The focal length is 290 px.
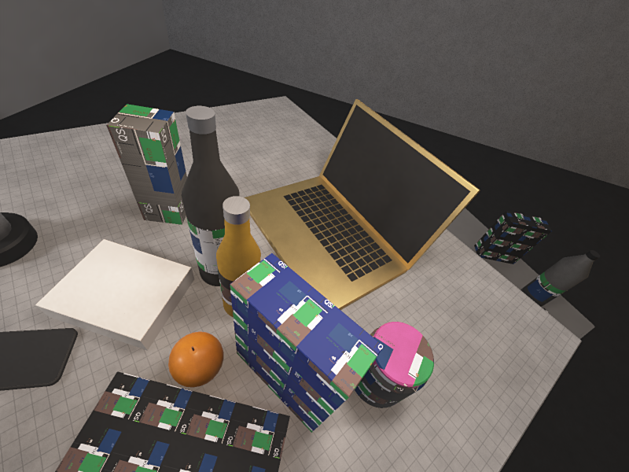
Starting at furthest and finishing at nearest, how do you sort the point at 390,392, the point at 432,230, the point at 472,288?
the point at 472,288 → the point at 432,230 → the point at 390,392

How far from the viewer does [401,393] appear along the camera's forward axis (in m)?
0.363

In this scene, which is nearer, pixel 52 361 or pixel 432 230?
pixel 52 361

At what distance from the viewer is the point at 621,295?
2008 mm

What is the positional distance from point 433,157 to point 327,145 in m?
0.412

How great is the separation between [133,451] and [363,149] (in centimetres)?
62.2

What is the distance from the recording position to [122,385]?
374 mm

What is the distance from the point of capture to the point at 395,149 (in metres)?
0.584

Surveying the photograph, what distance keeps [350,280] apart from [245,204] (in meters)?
0.292

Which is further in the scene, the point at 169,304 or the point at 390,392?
the point at 169,304

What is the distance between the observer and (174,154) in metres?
0.511

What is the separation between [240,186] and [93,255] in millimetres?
327

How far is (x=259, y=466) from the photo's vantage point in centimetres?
34.4

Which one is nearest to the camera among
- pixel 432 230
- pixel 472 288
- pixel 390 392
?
pixel 390 392

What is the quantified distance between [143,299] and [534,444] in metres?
1.729

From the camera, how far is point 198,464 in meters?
0.336

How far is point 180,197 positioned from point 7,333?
31.4cm

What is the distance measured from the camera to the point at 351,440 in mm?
398

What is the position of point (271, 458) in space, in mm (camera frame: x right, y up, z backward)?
(-52, -268, -351)

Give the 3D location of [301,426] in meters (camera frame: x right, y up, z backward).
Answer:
(-0.018, -0.262, -0.399)

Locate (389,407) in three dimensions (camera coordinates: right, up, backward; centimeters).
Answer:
(11.2, -25.6, -43.3)

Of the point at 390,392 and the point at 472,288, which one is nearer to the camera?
the point at 390,392

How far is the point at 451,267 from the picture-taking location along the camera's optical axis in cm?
63.9
